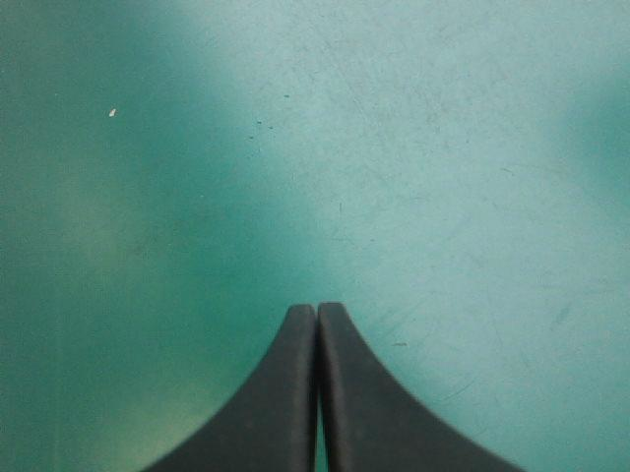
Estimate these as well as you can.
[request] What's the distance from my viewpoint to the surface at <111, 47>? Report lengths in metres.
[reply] Roughly 0.414 m
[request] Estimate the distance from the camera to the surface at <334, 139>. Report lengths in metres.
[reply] Roughly 0.359 m
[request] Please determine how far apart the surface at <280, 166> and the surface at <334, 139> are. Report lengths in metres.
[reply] Roughly 0.045 m
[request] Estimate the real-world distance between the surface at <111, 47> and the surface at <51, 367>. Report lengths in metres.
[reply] Roughly 0.258 m
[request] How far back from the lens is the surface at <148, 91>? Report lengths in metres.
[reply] Roughly 0.396 m
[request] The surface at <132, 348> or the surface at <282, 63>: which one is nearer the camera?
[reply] The surface at <132, 348>
